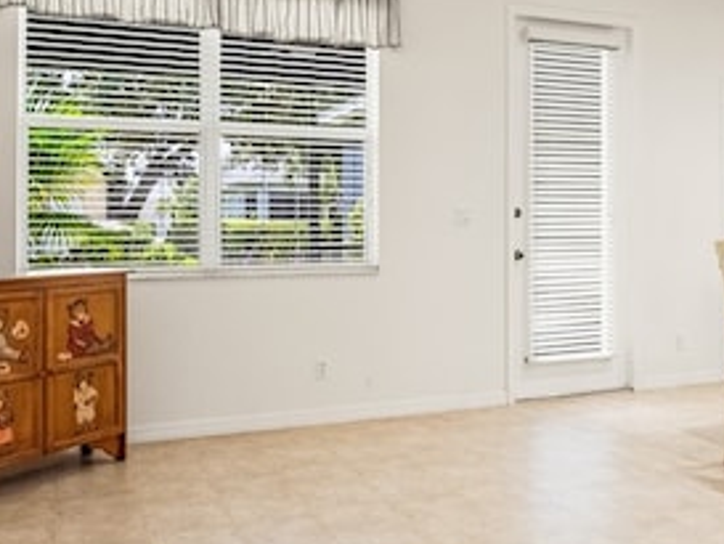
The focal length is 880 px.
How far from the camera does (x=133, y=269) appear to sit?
14.8 feet

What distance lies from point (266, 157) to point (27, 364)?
5.19 ft

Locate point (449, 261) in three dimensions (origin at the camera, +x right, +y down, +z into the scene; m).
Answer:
(0.53, -0.07, 5.12)

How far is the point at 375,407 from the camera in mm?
4984

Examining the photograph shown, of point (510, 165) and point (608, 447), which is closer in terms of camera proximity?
point (608, 447)

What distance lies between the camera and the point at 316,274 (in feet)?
15.8

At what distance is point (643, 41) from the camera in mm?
5570

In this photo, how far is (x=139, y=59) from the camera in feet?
14.7

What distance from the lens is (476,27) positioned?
5094 mm

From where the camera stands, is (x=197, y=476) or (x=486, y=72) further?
(x=486, y=72)

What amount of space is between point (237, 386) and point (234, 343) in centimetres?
22

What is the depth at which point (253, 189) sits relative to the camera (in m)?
4.70

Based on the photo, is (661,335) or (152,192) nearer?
(152,192)

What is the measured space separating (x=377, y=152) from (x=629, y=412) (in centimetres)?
209

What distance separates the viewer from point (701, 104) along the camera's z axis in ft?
18.9

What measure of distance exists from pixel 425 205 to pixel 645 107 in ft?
5.77

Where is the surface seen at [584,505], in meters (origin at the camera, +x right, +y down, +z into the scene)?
(0.87, 0.90, 3.38)

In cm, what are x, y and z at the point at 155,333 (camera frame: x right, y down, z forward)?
(-101, 29, 455)

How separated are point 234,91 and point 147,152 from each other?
21.5 inches

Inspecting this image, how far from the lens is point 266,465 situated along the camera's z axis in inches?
161

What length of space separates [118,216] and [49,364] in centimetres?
90
